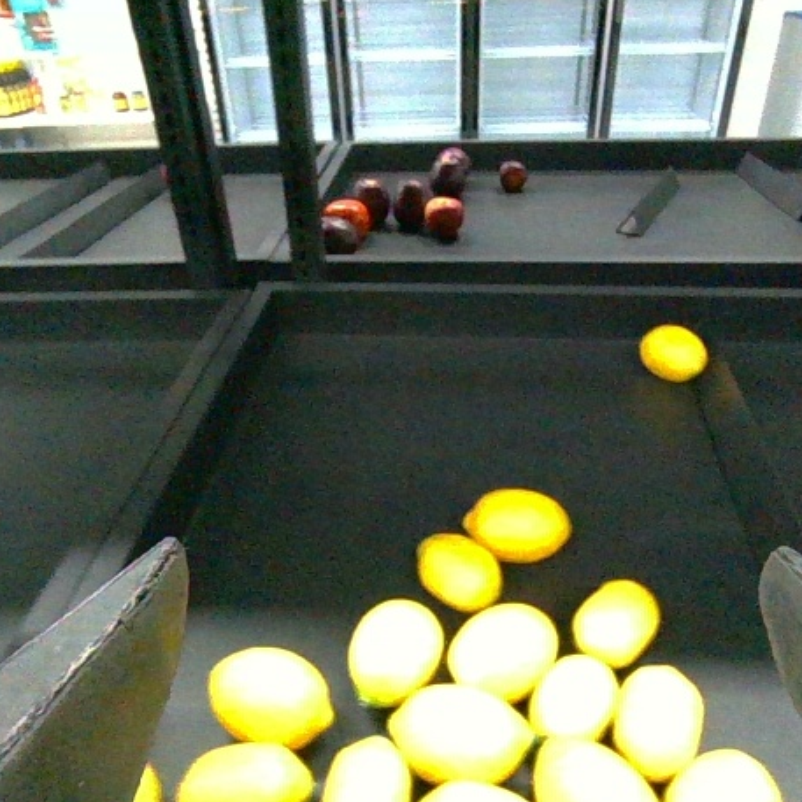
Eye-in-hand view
Q: How wide must the gripper open to fit around the small yellow fruit at <460, 571>? No need to be exact. Reply in plain English.
A: 69 mm
Q: So how far away from us is the lemon at <265, 711> in this picture? No need to be exact. Reply in plain English.
A: That's 452 mm.
